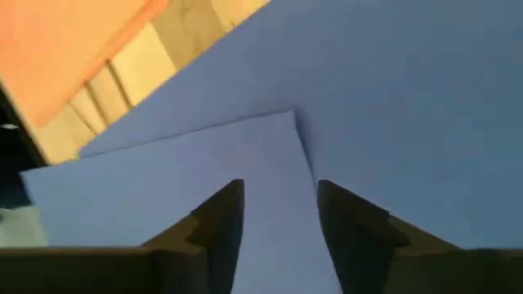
the orange sheet at 64,35 horizontal side vs hand: Left.
vertical end effector jog to the orange sheet at 64,35 in wrist frame: Up: 2.6 in.
remaining stroke from the gripper tips to the orange sheet at 64,35: 5.0 in.
